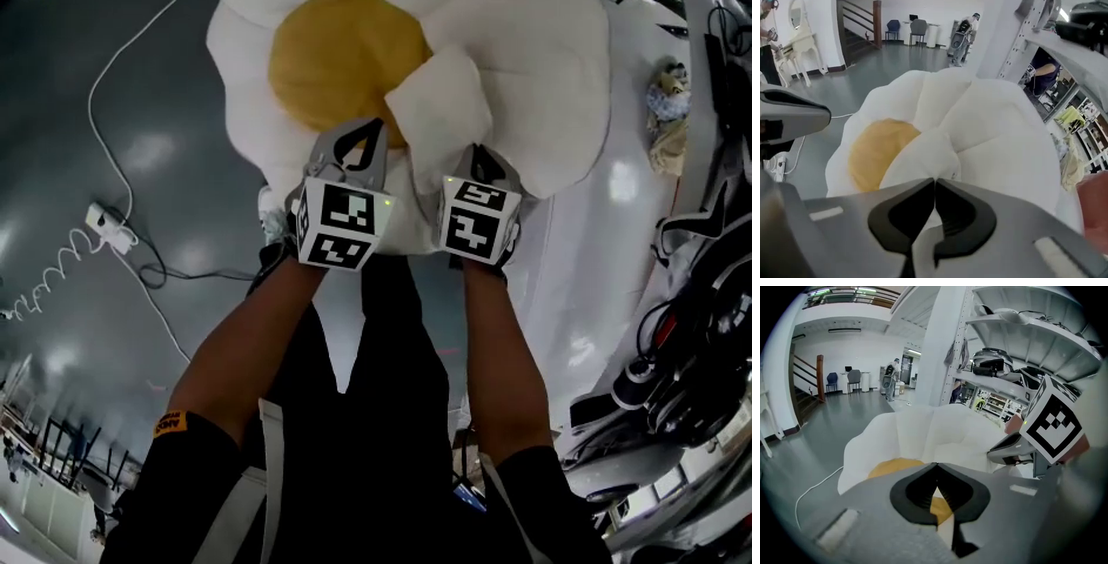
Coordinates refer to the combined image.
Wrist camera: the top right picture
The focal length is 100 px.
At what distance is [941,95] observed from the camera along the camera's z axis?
0.403m

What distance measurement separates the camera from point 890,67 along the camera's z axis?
53.11 inches

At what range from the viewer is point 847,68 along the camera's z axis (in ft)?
3.924

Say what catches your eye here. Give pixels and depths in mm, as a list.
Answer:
- pillow [989, 133]: 245 mm

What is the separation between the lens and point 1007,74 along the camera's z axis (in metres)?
0.335

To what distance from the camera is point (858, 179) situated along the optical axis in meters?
0.332

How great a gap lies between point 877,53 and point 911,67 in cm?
112.3

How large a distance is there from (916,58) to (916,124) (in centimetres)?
194.1

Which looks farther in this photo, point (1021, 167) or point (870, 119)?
point (870, 119)

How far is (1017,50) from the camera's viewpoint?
242 millimetres

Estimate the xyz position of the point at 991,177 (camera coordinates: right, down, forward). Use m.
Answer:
(0.123, 0.087, 0.206)

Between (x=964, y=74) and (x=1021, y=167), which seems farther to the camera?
(x=964, y=74)

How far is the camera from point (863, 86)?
0.999 meters

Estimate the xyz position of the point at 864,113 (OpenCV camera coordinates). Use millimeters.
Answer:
(-371, -126, 487)

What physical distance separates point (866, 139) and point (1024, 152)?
54.9 centimetres

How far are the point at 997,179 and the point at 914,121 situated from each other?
427 millimetres

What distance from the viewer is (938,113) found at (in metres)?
0.426
